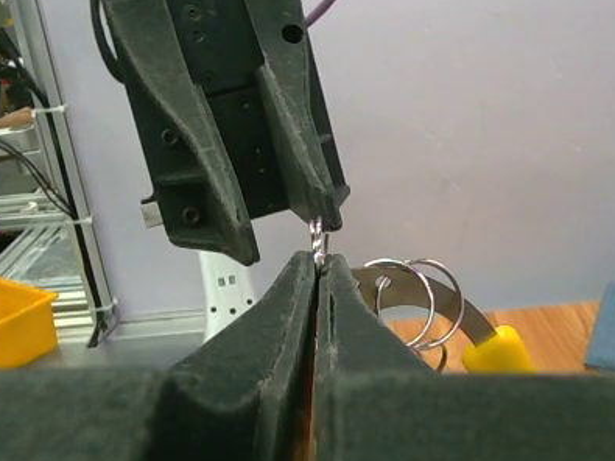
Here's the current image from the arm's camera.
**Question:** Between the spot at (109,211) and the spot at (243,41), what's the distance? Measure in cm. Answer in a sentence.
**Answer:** The spot at (243,41) lies at a distance from the spot at (109,211) of about 68.2 centimeters.

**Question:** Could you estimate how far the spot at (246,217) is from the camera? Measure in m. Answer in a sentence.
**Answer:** Relative to the camera, the spot at (246,217) sits at a depth of 0.168 meters.

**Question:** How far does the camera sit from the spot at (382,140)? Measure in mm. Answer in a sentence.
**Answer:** From the lens, the spot at (382,140) is about 820 millimeters away.

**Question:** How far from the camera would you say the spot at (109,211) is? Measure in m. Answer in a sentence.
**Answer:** The spot at (109,211) lies at roughly 0.861 meters from the camera.

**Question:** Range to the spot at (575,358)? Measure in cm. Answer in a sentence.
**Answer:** From where the picture was taken, the spot at (575,358) is about 74.6 centimeters away.

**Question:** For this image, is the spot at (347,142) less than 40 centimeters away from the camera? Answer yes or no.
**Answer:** No

